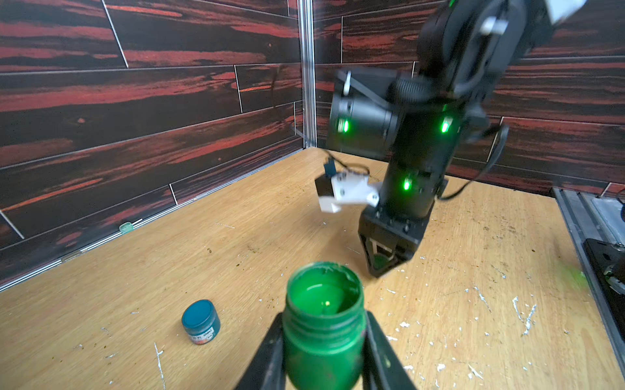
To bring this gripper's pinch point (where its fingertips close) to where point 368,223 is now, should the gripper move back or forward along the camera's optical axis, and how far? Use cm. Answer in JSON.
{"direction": "forward", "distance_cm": 14.9}

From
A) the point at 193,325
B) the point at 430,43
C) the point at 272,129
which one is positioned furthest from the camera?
the point at 272,129

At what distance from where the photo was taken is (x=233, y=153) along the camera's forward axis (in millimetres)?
607

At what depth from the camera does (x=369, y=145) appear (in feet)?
0.628

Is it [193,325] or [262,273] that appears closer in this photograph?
[193,325]

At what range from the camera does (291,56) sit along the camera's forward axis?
2.233 feet

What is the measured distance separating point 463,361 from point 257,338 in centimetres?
22.5

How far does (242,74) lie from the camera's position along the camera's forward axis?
1.833ft

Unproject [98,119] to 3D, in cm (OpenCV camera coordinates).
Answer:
(-37.6, -12.4, 37.0)

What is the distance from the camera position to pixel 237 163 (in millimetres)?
627

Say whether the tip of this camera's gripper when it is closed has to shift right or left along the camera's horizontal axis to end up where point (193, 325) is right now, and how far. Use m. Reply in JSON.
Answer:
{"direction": "left", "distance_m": 0.136}

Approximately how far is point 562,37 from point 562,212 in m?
0.329

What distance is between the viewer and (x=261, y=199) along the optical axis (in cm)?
51.1

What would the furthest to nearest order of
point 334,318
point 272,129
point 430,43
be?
point 272,129
point 430,43
point 334,318

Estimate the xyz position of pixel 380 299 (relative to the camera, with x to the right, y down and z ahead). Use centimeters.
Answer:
(8.0, 12.8, 29.3)

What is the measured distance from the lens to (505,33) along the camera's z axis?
0.468ft

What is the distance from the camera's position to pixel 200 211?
474 millimetres

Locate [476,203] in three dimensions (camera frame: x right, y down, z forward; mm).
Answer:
(343, 13, 483)

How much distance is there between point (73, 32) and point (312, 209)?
0.454 m

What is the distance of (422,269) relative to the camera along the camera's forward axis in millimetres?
335

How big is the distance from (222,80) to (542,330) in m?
0.696

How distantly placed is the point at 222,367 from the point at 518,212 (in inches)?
22.69

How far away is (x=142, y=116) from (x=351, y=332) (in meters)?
0.526

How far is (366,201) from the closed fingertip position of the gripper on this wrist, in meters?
0.174

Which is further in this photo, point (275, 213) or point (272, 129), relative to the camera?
point (272, 129)

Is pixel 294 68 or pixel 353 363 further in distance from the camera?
pixel 294 68

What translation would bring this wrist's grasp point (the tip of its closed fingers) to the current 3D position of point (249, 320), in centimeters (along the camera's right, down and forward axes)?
(-8.9, 9.4, 17.6)
